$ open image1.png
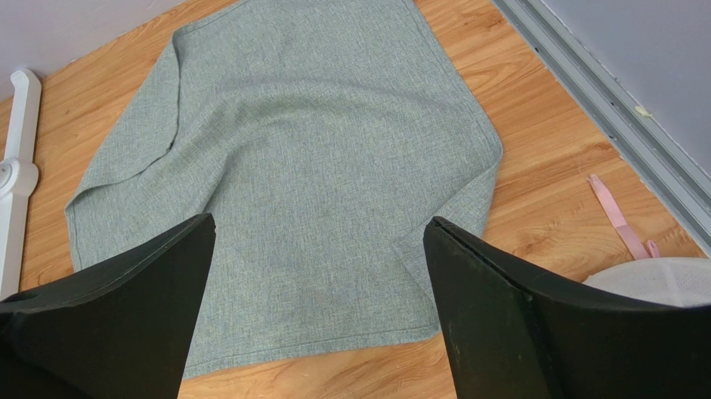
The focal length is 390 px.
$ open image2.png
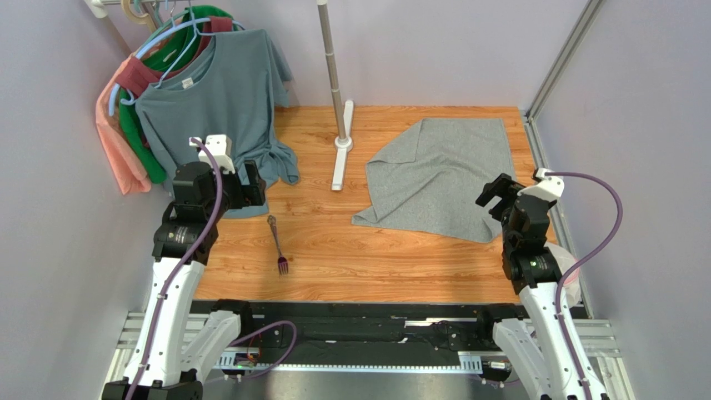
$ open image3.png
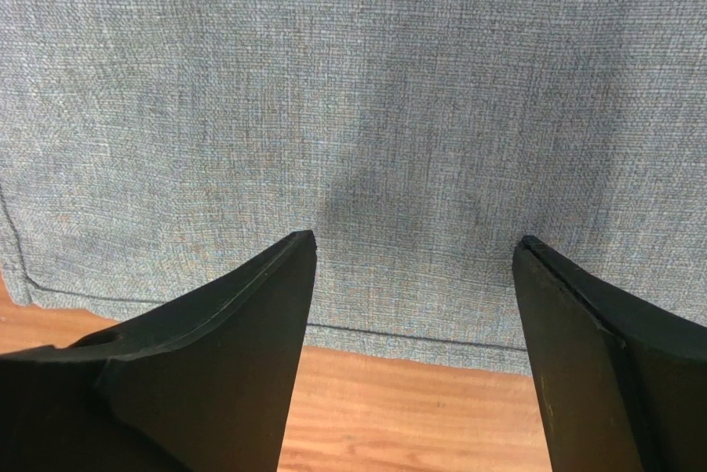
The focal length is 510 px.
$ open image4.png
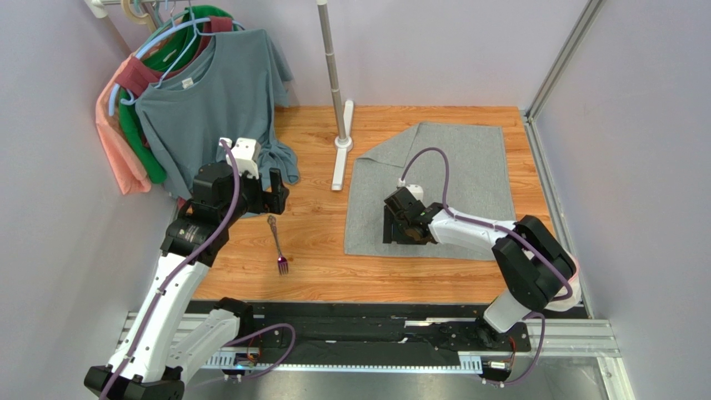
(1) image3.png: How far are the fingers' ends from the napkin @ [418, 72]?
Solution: 2.0 inches
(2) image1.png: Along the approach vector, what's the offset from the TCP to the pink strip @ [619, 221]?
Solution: 3.3 inches
